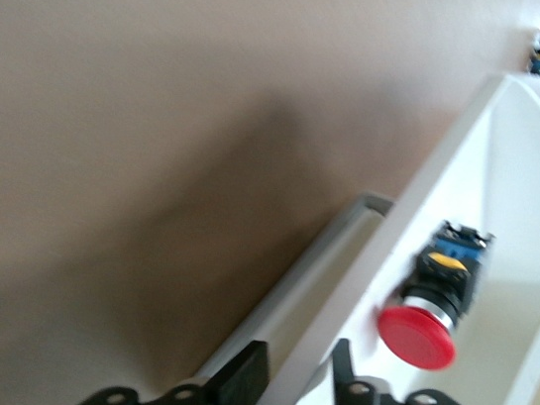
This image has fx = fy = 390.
(1) By how much should the gripper move forward to bring its tips level with the button located at 431,308 in cm?
Solution: 2.3
(2) Teleop question: on the wrist feed, do I drive up or down to aim at the button located at 431,308?
Solution: up
(3) How far should I advance the hand so its fingertips are level with the drawer located at 516,170 in cm?
Solution: 10.9
(4) Does reaching the drawer located at 516,170 mean moving the hand left or right?
Solution: right
